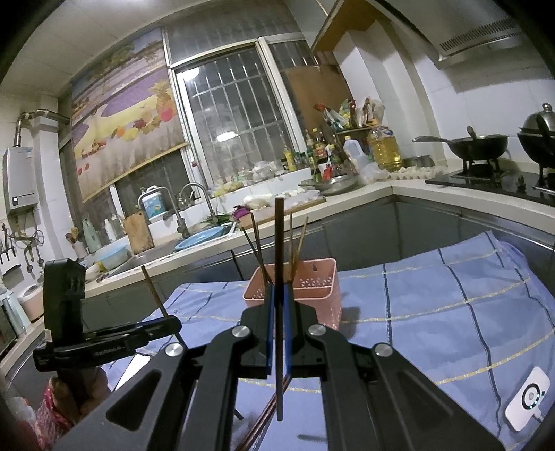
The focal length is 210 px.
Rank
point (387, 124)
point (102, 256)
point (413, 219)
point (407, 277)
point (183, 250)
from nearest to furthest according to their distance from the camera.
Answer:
point (407, 277), point (413, 219), point (183, 250), point (387, 124), point (102, 256)

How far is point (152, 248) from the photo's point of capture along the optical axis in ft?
4.114

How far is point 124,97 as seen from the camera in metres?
1.032

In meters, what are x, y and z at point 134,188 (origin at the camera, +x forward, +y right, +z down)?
(1.262, -1.062, -0.359)

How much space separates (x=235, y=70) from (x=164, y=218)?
124.9 centimetres

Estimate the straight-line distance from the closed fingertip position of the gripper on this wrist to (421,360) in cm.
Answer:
27.1

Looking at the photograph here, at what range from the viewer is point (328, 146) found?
119.0cm

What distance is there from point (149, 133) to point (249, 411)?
160.8 centimetres

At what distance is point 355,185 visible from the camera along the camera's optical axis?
1001 millimetres

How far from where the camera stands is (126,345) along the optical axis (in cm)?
12.9

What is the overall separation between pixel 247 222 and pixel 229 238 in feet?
0.456

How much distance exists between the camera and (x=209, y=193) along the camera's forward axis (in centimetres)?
130.6

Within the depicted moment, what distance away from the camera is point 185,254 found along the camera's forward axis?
0.816m

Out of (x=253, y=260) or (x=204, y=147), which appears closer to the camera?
(x=253, y=260)

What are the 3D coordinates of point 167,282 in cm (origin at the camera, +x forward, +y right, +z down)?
(82.4, -48.8, 19.7)

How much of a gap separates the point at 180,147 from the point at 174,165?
0.128 metres

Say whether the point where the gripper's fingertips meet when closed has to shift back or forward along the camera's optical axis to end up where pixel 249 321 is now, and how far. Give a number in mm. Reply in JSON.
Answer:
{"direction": "back", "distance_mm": 41}

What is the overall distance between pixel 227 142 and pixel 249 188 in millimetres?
455

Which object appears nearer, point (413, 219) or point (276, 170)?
point (413, 219)

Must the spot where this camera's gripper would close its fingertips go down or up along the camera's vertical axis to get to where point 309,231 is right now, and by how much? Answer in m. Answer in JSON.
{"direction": "up", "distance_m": 0.059}

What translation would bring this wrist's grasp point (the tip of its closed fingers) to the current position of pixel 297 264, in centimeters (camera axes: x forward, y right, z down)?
(27.1, 3.2, 1.4)

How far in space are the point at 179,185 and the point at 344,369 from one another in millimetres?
1496

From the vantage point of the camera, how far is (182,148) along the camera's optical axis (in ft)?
4.077

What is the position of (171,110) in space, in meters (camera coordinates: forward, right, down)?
(1.148, -0.754, -0.881)

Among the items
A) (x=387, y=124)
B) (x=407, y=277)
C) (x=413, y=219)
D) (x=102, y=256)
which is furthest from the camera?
(x=102, y=256)

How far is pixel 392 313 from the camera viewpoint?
1.127 ft
